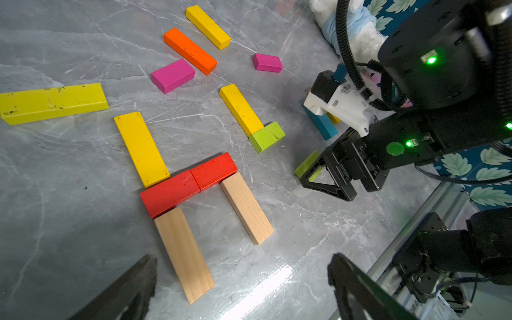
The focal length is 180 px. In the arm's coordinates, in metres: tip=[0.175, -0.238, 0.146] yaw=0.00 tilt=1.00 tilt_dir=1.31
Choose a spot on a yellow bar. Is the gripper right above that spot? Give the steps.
Yellow bar: pixel (150, 166)
Going straight down, the gripper lands at: (206, 261)
Gap right in the image ≈ -0.076 m
Gap up in the image ≈ 0.094 m
Image right, in the arm's axes = (cos(yaw), sin(yaw)) = (cos(0.00), sin(0.00)) = (1.000, 0.000)
Image up, in the arm's axes = (-sin(yaw), cos(yaw)) = (0.000, 1.000)
Move = gap right × image right + gap up × image up = -0.076 × (1.000, 0.000) + 0.094 × (0.000, 1.000) = (-0.076, 0.094) m
New position = tip + move = (0.175, -0.238) + (-0.076, 0.094) = (0.099, -0.144) m
Distance to move = √((-0.076)² + 0.094²) = 0.121 m
Lined up (within 0.02 m)? 0.121 ≥ 0.02, so no
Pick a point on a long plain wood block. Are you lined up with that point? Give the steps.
Long plain wood block: pixel (237, 191)
Going straight down, the gripper lands at: (206, 261)
Gap right in the image ≈ 0.034 m
Gap up in the image ≈ 0.078 m
Image right, in the arm's axes = (cos(yaw), sin(yaw)) = (cos(0.00), sin(0.00)) = (1.000, 0.000)
Image up, in the arm's axes = (-sin(yaw), cos(yaw)) = (0.000, 1.000)
Move = gap right × image right + gap up × image up = 0.034 × (1.000, 0.000) + 0.078 × (0.000, 1.000) = (0.034, 0.078) m
New position = tip + move = (0.175, -0.238) + (0.034, 0.078) = (0.209, -0.160) m
Distance to move = √(0.034² + 0.078²) = 0.085 m
Lined up (within 0.02 m)? 0.085 ≥ 0.02, so no
